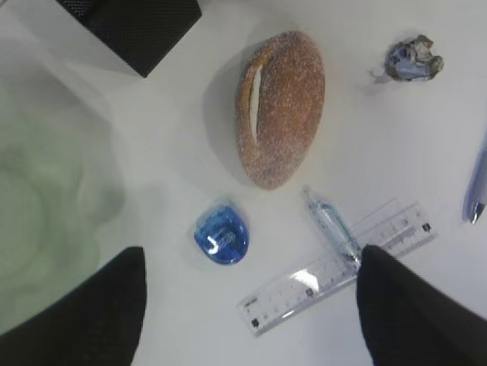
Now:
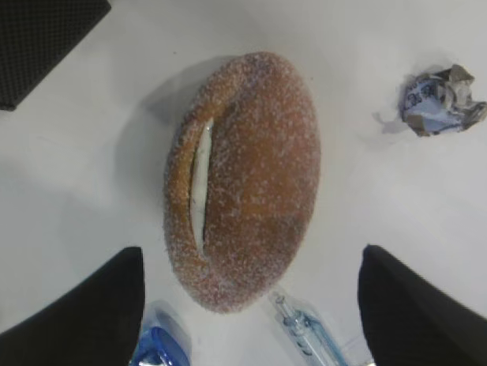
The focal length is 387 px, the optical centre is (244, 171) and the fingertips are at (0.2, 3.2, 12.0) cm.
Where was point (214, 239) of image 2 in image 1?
[262, 129]
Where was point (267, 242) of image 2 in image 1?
[292, 129]
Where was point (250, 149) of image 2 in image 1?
[282, 77]
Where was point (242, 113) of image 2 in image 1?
[278, 59]
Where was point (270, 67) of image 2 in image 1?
[294, 36]
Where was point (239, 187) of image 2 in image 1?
[276, 98]
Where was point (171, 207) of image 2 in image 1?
[239, 112]
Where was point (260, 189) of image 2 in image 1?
[288, 98]
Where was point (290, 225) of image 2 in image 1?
[305, 120]
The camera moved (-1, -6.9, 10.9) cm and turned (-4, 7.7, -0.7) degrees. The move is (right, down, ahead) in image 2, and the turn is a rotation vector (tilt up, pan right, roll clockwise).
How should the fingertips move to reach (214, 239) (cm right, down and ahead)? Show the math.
Same point in image 1: (262, 129)
Lens distortion: small
With the camera's turn undone = (262, 129) rotated by (4, -7.7, 0.7) degrees = (210, 101)
Parallax in y = 101 - 239 = -138 px
Pixels from centre = 101 - 171 = -70 px
Depth = (focal length · move down - pixels from centre · move ahead) / parallax = (387 · (-6.9) - (-70) · 10.9) / (-138) = (-2670.3 - (-763)) / (-138) = -1907.3 / (-138) = 13.8 cm
Right of the camera = (x - centre x) · depth / focal length = (214 - 244) · 13.8 / 387 = -1.1 cm
Down from the camera = (y - centre y) · depth / focal length = (239 - 171) · 13.8 / 387 = 2.4 cm
From the fingertips = (right, down, depth) - fingertips = (-1.1, 2.4, 13.8) - (0.2, 3.2, 12.0) = (-1.3, -0.8, 1.8) cm
Between the fingers? no
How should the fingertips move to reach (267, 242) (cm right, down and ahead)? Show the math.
Same point in image 1: (292, 129)
Lens distortion: small
With the camera's turn undone = (292, 129) rotated by (4, -7.7, 0.7) degrees = (241, 102)
Parallax in y = 102 - 242 = -140 px
Pixels from centre = 102 - 171 = -69 px
Depth = (focal length · move down - pixels from centre · move ahead) / parallax = (387 · (-6.9) - (-69) · 10.9) / (-140) = (-2670.3 - (-752.1)) / (-140) = -1918.2 / (-140) = 13.7 cm
Right of the camera = (x - centre x) · depth / focal length = (267 - 244) · 13.7 / 387 = 0.8 cm
Down from the camera = (y - centre y) · depth / focal length = (242 - 171) · 13.7 / 387 = 2.5 cm
From the fingertips = (right, down, depth) - fingertips = (0.8, 2.5, 13.7) - (0.2, 3.2, 12.0) = (0.6, -0.7, 1.7) cm
Between the fingers? no
